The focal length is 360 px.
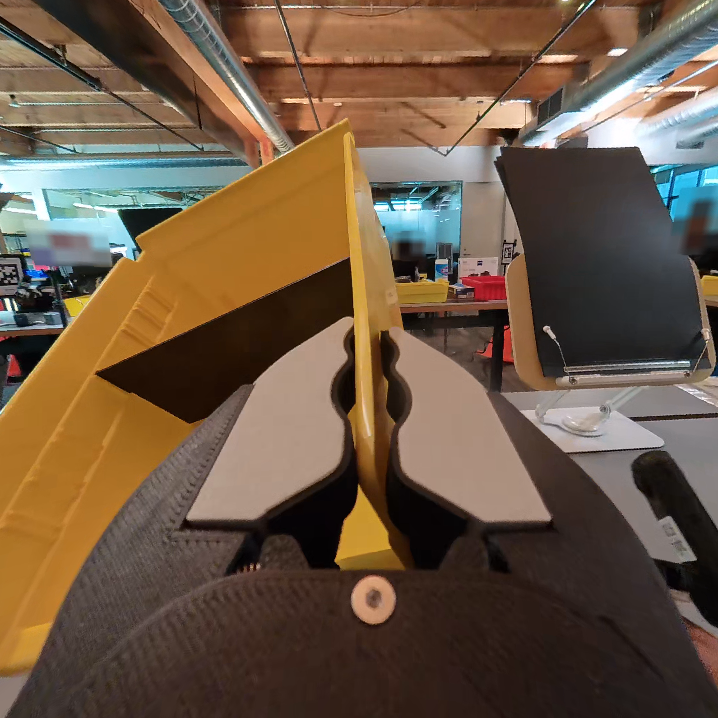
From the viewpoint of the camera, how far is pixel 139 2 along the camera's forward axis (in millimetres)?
2779

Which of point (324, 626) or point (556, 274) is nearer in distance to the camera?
point (324, 626)

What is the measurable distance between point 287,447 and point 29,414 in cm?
21.1

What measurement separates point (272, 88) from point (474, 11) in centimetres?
269.7

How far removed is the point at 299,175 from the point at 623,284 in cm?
57.4

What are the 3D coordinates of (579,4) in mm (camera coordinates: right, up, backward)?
(2249, 3594, -3482)

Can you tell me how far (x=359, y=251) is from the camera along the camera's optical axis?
0.488 feet

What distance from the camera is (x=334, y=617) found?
0.162ft

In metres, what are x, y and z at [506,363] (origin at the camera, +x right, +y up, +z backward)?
(1.385, -0.034, -3.308)

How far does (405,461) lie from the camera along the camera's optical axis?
75mm

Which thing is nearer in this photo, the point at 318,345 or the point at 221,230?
the point at 318,345

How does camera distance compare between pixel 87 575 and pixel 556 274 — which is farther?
pixel 556 274

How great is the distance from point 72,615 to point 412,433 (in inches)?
2.44

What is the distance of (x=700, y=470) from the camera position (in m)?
0.541

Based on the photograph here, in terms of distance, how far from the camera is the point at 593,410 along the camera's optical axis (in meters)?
0.742

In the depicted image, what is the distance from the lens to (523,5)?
358.0 cm

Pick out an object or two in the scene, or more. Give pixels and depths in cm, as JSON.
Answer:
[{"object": "empty yellow bin", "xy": [228, 270], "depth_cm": 34.9}, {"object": "black handle", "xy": [697, 552], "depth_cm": 24.6}, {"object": "black document stand", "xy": [603, 270], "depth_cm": 59.1}, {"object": "black divider", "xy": [237, 341], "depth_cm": 24.1}]

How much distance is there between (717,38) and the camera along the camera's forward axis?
2.687 metres
